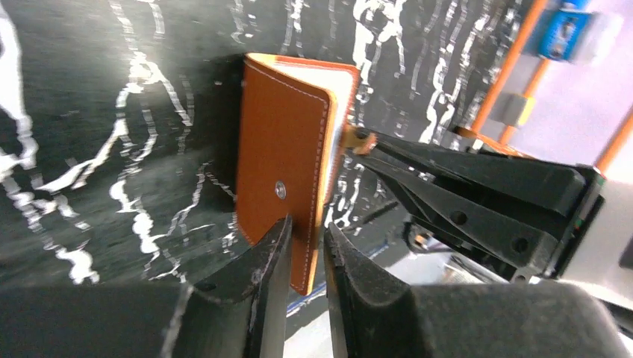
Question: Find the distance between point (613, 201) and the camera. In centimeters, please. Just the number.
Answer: 15.7

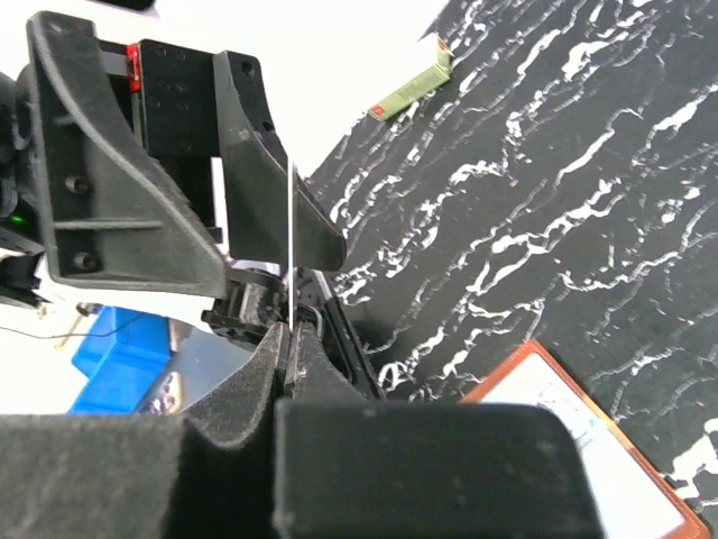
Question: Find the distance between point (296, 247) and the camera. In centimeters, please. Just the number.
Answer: 20.9

